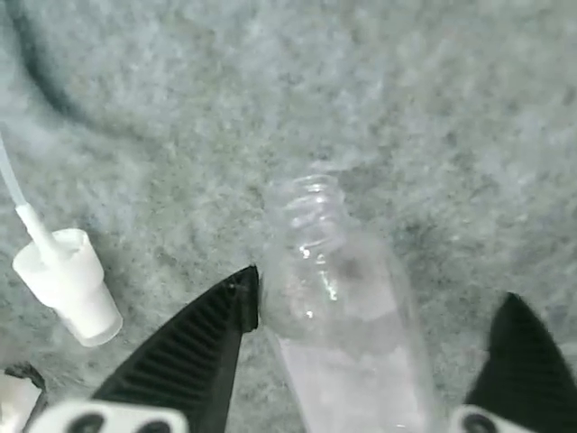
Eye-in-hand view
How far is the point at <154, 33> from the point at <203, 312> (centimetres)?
Around 7.6 centimetres
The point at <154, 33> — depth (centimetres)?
Around 10.9 centimetres
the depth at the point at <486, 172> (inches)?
Around 4.5 inches
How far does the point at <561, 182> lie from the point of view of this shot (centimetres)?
Around 11.2 centimetres
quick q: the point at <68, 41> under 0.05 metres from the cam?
No
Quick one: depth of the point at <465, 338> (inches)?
Around 5.5 inches
